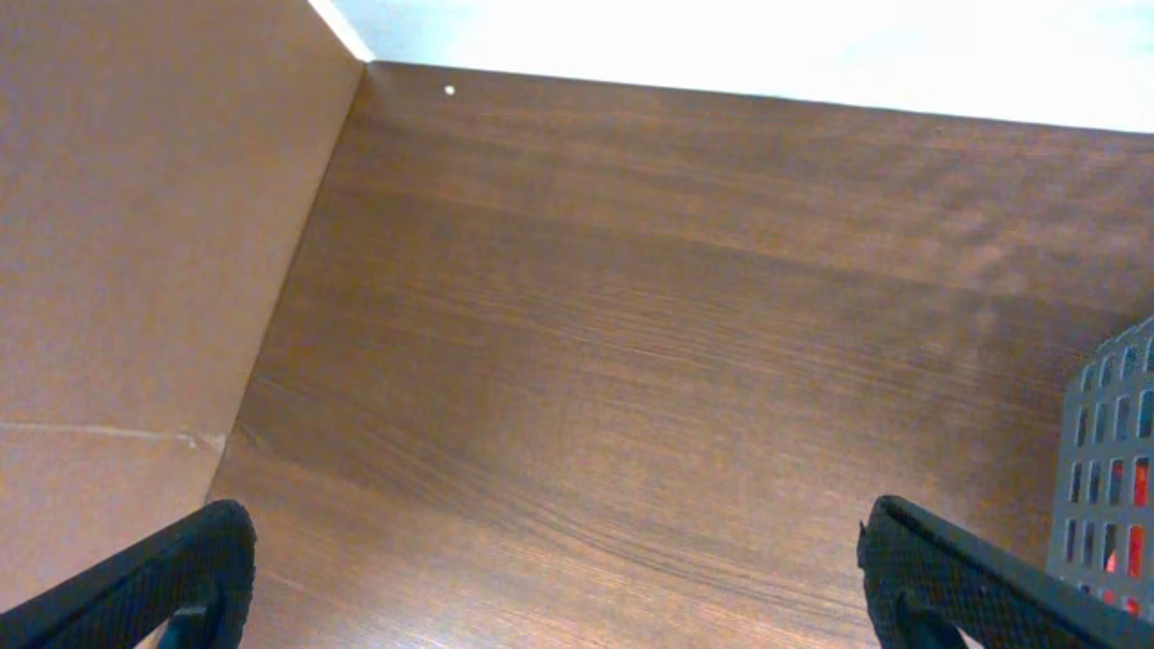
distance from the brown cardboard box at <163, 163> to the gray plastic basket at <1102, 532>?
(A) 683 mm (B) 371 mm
(A)
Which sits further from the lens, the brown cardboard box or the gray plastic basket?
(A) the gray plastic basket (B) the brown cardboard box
(B)
